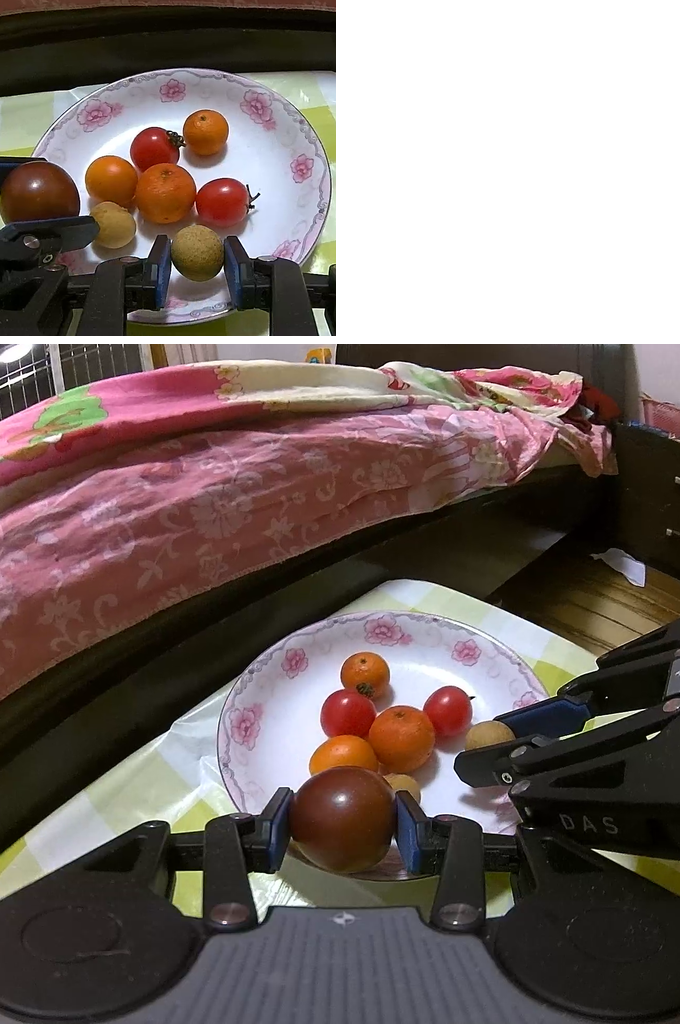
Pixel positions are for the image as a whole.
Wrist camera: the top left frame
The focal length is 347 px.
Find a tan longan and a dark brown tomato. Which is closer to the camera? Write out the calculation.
Tan longan: at (112, 224), depth ≈ 17.9 cm
Dark brown tomato: at (39, 191), depth ≈ 15.1 cm
Compare the depths: 15.1 < 17.9
Closer: dark brown tomato
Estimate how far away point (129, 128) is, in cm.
25.0
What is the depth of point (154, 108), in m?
0.256
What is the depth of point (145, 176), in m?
0.192
